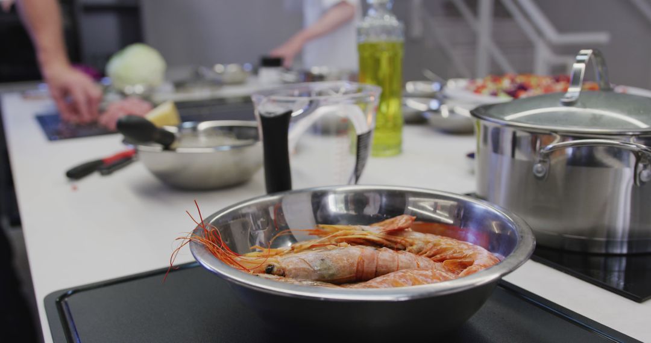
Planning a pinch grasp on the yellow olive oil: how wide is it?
Approximately 5.9 cm.
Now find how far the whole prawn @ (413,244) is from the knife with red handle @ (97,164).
approx 58.2 cm
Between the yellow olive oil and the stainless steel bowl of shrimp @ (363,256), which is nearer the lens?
It's the stainless steel bowl of shrimp.
